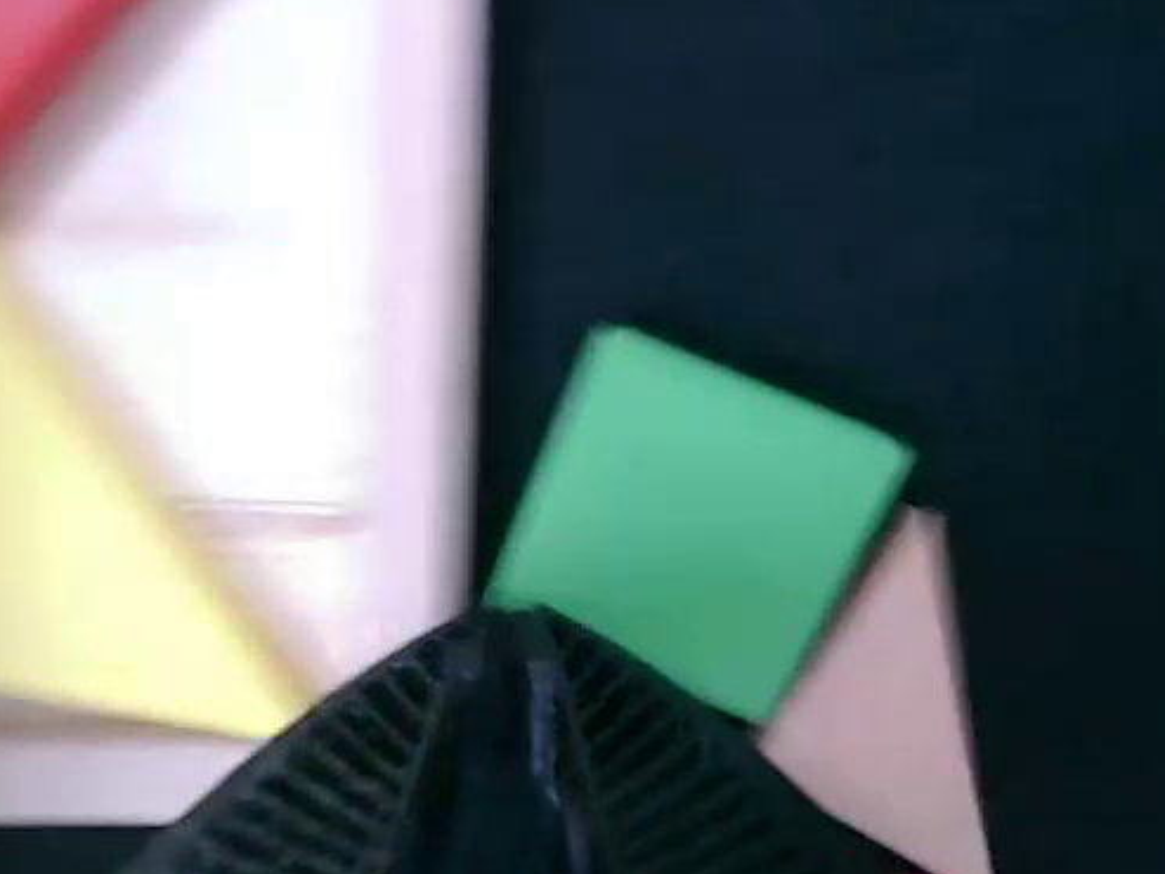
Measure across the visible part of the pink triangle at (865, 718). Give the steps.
Real span ≈ 2.3 cm
Endpoints: (762, 734), (963, 704)
Span in the image = √((963 - 762)² + (734 - 704)²) = 203 px
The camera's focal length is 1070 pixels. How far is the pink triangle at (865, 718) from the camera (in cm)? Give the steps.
Distance = focal length × real span / span in the image = 1070 × 2.3 / 203 = 12.1 cm
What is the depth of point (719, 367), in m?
0.12
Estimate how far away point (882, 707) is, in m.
0.12
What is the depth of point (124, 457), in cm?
12.5
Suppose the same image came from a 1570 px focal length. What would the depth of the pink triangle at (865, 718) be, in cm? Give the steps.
Distance = focal length × real span / span in the image = 1570 × 2.3 / 203 = 17.8 cm
